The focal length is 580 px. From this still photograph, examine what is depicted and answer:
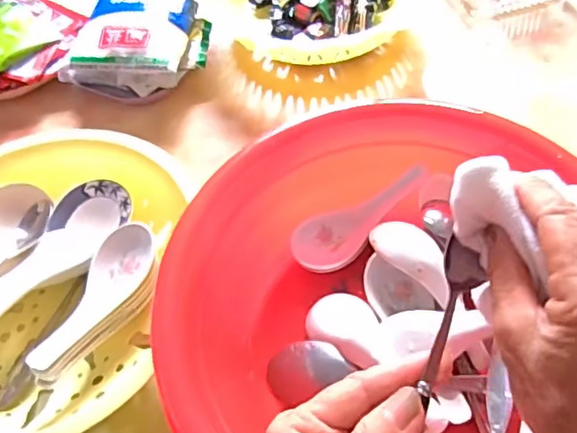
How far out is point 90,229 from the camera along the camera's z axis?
1.598 feet

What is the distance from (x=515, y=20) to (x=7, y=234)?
1.793ft

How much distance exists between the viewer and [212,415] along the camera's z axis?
344 millimetres

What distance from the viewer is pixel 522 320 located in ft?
0.814

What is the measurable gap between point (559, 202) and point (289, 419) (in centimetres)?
15.3

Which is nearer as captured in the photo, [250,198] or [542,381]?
[542,381]

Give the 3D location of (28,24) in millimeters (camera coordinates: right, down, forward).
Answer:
(-281, -209, 628)

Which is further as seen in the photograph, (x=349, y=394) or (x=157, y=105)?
(x=157, y=105)

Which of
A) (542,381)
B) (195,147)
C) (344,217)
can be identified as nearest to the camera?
(542,381)

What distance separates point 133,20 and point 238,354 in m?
0.354

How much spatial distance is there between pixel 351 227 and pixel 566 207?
0.247m

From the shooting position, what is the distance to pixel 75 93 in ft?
2.000

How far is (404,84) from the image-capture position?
64.4 centimetres

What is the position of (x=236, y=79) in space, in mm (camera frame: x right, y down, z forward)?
(-53, -142, 595)

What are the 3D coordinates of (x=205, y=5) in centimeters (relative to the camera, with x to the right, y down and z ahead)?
(-9.0, -22.8, 62.1)

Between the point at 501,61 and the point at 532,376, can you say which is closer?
the point at 532,376

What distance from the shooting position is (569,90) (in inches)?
22.51

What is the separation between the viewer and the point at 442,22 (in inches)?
24.77

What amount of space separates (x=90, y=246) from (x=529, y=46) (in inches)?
18.82

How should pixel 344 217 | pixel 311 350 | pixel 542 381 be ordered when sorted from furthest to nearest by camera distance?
1. pixel 344 217
2. pixel 311 350
3. pixel 542 381

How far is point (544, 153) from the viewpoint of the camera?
403mm

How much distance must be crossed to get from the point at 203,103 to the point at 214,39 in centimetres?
8.2

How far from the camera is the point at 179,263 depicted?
388 millimetres
